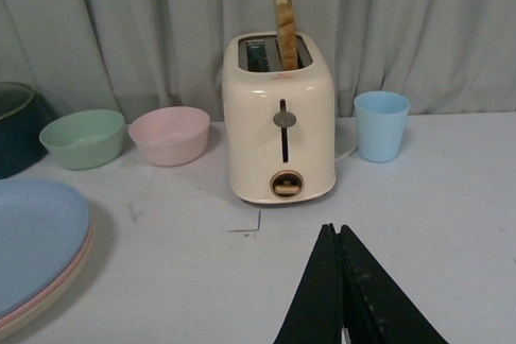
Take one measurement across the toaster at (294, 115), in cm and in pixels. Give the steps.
Physical size: about 12.5 cm
Edge pixels: (225, 121), (334, 113)
Size in the image = sqrt((334 - 225)^2 + (121 - 113)^2) = 109 px
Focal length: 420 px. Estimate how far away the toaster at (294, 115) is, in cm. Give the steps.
Depth = focal length * physical size / size in the image = 420 * 12.5 / 109 = 48.2 cm
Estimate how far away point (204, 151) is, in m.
0.649
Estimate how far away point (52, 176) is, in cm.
60.5
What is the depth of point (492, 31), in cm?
63.2
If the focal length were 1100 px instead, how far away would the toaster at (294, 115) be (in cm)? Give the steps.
Depth = focal length * physical size / size in the image = 1100 * 12.5 / 109 = 126.1 cm
